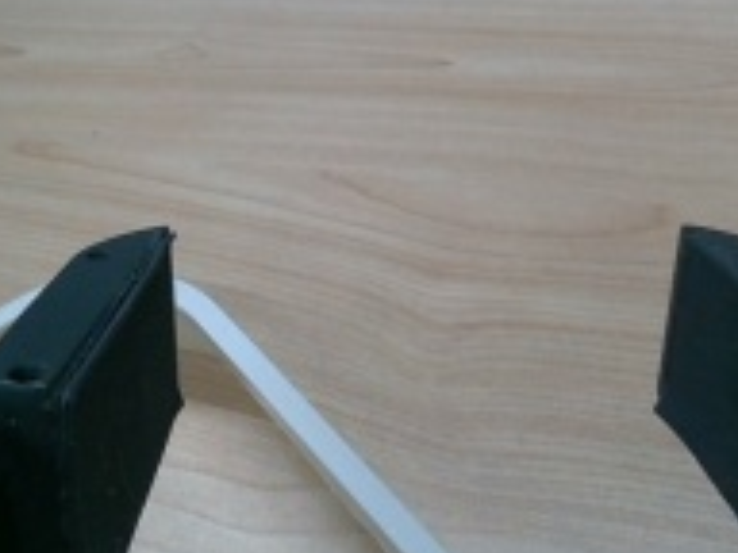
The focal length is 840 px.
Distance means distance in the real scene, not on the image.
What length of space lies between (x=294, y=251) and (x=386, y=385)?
0.053 meters

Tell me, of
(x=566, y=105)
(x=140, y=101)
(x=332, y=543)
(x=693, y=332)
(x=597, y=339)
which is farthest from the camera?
(x=140, y=101)

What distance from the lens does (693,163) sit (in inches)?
9.01

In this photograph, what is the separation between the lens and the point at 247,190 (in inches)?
9.95

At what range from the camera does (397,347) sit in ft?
0.678

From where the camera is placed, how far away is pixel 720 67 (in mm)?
252

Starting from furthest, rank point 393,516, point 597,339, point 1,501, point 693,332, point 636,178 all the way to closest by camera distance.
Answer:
point 636,178
point 597,339
point 393,516
point 693,332
point 1,501

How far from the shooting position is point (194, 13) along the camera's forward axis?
327 millimetres

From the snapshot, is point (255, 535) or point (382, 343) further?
point (382, 343)

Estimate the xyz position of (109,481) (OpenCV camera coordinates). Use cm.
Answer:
(-2.5, 1.9, 8.0)

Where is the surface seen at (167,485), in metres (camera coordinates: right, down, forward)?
(-0.046, 0.048, 0.193)

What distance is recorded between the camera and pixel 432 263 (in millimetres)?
222

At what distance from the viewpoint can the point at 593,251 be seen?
0.707ft

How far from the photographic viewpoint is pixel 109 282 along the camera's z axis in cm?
8.6

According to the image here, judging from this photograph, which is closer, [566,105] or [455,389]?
[455,389]

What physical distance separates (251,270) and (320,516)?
0.075 meters

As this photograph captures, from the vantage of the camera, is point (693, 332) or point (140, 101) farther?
point (140, 101)

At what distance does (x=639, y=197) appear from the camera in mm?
224

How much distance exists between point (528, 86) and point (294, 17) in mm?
100

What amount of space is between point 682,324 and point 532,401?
9.5 cm

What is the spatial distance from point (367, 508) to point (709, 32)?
199 millimetres

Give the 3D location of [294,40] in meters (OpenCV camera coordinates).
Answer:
(-0.027, -0.087, 0.301)

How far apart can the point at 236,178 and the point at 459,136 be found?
0.070 metres
